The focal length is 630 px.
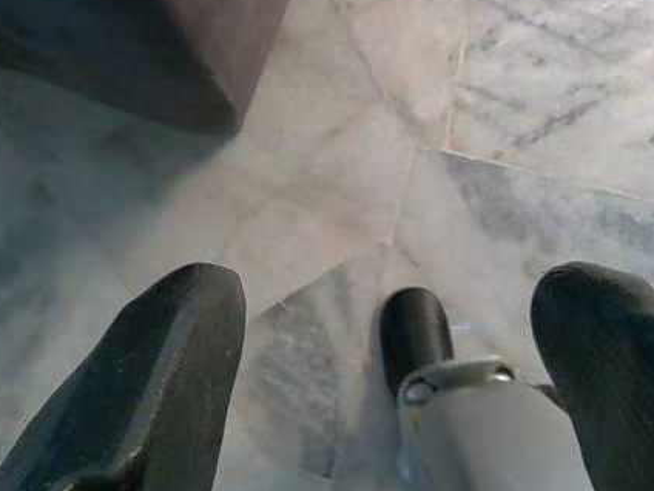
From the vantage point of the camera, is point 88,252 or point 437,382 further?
point 88,252

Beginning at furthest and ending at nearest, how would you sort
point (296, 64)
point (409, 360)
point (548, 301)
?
point (296, 64), point (409, 360), point (548, 301)

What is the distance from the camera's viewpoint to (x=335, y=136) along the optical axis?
25.89 inches

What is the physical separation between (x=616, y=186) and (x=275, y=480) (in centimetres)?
46.6

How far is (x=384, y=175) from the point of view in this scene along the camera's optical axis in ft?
2.14

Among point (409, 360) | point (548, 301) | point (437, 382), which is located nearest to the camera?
point (548, 301)

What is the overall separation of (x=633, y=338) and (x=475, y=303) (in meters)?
0.58

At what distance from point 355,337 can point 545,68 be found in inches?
13.50

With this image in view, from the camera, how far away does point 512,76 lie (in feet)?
2.12

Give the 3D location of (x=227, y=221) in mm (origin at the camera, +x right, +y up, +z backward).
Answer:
(-104, 25, -663)

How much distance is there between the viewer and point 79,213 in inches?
26.54

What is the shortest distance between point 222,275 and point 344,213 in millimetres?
547

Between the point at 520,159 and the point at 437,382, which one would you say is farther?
the point at 520,159

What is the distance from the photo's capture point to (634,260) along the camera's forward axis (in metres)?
0.63

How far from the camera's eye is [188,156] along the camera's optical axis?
668 millimetres

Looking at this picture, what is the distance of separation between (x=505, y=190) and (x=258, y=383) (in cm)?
32.5

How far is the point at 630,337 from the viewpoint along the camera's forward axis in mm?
71

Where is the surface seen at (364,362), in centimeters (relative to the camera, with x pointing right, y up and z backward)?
(4.0, -12.1, -64.5)

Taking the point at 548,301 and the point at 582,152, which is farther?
the point at 582,152

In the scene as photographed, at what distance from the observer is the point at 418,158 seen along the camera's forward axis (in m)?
0.65

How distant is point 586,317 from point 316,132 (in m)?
0.59

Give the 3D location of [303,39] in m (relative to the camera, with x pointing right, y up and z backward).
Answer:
(-0.025, 0.218, -0.664)

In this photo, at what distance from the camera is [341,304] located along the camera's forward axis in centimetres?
65.1
